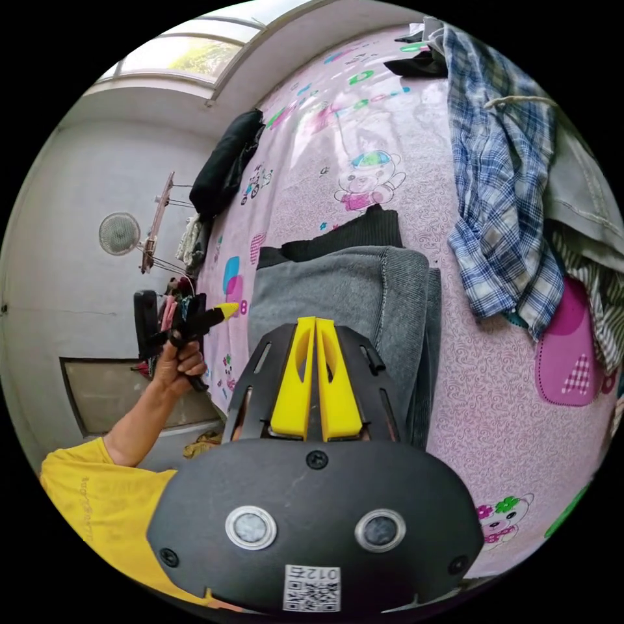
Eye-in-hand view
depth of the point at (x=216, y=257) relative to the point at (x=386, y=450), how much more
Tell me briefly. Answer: 76.7 cm.
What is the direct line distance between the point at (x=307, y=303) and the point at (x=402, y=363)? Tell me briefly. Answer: About 14.4 cm apart.
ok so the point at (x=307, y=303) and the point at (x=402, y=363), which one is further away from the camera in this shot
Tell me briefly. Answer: Looks like the point at (x=307, y=303).
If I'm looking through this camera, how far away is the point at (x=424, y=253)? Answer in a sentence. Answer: That's 19.9 cm.
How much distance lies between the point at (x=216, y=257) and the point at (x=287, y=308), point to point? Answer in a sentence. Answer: They're about 76.6 cm apart.
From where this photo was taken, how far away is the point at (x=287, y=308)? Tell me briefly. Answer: Maybe 26.7 cm.
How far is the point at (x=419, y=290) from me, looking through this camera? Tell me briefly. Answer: Somewhere near 14.2 cm.
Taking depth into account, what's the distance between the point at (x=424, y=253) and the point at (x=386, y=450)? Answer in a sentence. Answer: The distance is about 22.9 cm.
